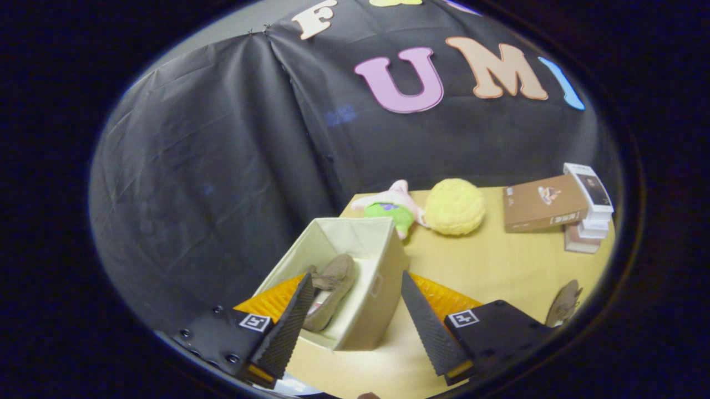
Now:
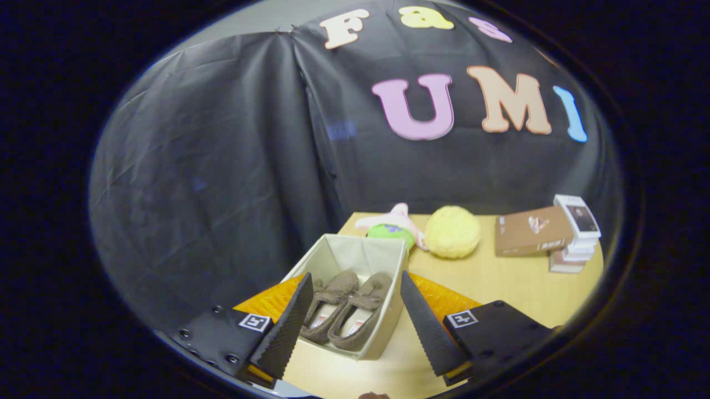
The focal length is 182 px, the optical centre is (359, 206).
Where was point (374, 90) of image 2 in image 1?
[356, 70]
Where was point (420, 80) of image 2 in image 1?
[401, 54]
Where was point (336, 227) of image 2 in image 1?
[339, 210]
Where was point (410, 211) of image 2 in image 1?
[410, 187]
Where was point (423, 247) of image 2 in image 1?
[424, 224]
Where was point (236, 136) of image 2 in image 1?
[227, 135]
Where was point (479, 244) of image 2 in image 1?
[485, 219]
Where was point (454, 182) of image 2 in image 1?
[454, 153]
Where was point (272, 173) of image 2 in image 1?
[267, 165]
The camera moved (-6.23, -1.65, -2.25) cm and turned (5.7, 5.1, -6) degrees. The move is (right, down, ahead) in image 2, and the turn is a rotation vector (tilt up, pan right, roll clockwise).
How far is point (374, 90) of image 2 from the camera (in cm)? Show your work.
In image 1: (356, 70)
Lens distortion: too large to triangulate
Depth: about 61.1 cm
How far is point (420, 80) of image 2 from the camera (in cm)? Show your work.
In image 1: (401, 54)
Lens distortion: too large to triangulate
Depth: about 50.5 cm
